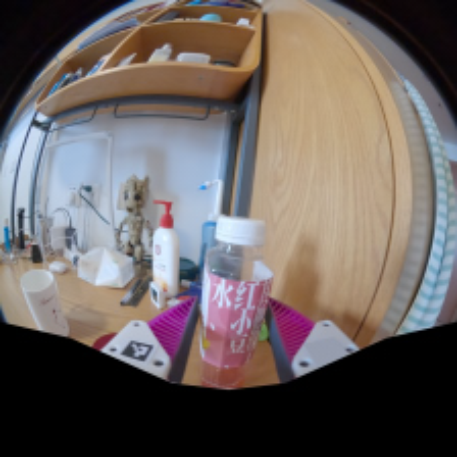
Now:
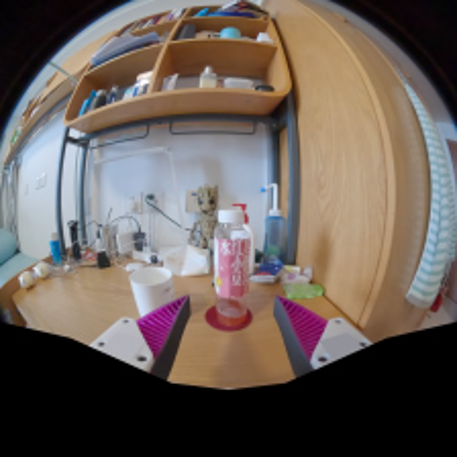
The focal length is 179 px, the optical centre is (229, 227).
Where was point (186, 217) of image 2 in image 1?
[117, 215]
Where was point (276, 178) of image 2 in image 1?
[229, 176]
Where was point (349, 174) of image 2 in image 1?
[323, 158]
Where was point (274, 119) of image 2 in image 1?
[235, 105]
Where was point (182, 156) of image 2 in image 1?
[126, 143]
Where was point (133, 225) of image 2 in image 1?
[66, 219]
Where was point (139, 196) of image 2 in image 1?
[78, 187]
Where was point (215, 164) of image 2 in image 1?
[159, 154]
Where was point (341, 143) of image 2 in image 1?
[313, 116]
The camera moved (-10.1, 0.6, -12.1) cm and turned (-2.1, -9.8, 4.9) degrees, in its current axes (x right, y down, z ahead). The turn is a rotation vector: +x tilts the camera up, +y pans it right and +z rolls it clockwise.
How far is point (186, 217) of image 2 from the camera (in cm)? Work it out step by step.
In image 1: (117, 215)
Lens distortion: too large to triangulate
Estimated depth ≈ 65.8 cm
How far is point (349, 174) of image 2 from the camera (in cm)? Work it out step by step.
In image 1: (323, 158)
Lens distortion: too large to triangulate
Estimated depth ≈ 27.0 cm
